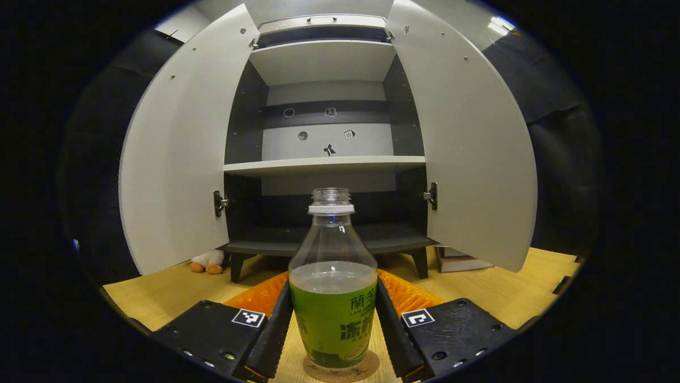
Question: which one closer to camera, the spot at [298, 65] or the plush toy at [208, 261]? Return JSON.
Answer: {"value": "plush toy at [208, 261]"}

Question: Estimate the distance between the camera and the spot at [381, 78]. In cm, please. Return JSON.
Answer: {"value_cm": 60.6}

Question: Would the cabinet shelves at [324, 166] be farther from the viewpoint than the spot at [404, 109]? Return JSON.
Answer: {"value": false}

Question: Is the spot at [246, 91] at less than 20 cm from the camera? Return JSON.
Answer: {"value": false}

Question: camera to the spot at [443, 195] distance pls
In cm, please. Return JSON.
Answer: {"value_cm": 31.6}

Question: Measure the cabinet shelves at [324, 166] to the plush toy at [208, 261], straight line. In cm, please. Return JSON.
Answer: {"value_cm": 46.3}

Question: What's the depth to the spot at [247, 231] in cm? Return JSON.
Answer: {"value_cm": 46.5}

